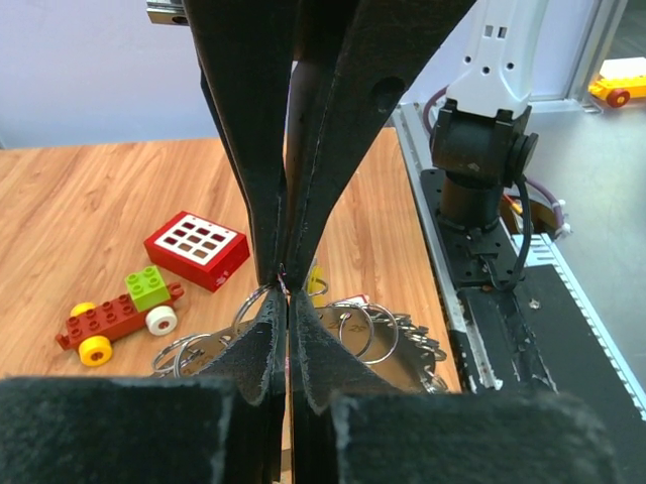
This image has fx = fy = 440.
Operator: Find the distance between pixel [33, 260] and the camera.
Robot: about 0.495m
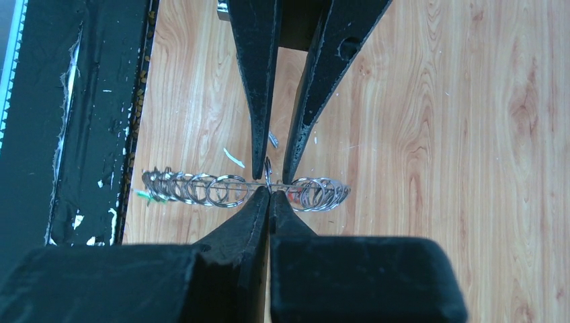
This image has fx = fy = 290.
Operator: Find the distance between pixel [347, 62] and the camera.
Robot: about 0.114m
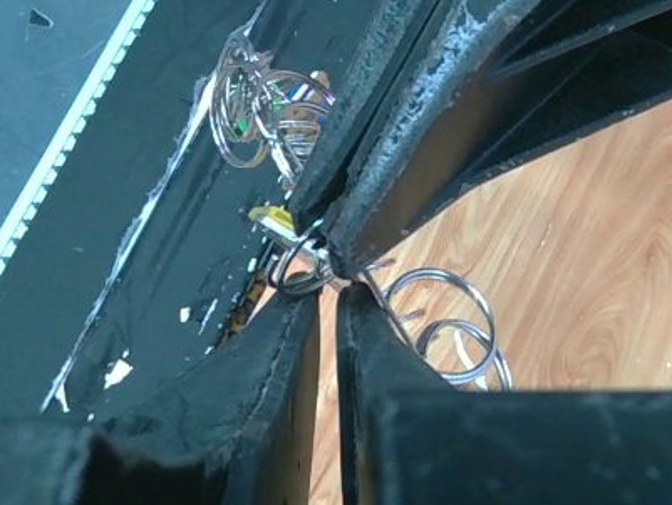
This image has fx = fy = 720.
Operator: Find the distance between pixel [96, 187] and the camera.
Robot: about 0.383m
